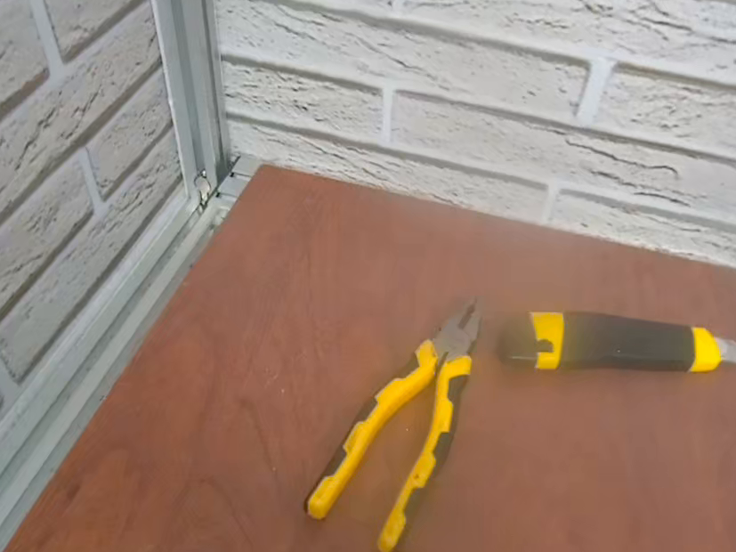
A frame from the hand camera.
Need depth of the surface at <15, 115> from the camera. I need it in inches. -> 13.3 in
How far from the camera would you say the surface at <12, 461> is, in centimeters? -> 34.5 cm
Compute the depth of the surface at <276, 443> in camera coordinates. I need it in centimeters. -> 32.0 cm
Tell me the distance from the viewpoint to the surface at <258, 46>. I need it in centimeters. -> 48.9 cm
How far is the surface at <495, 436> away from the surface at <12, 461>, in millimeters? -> 280 mm
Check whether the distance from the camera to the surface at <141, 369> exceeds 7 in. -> yes
